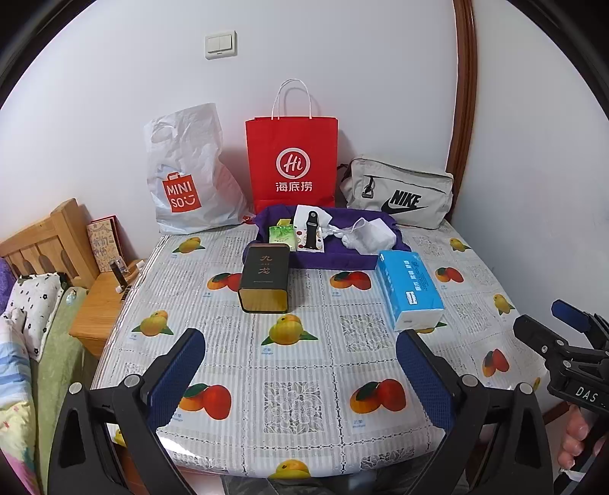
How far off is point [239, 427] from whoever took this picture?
About 24.4 cm.
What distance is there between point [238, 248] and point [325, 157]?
About 31.3 cm.
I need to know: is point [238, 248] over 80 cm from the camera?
No.
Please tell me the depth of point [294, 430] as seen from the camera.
About 24.5 cm.
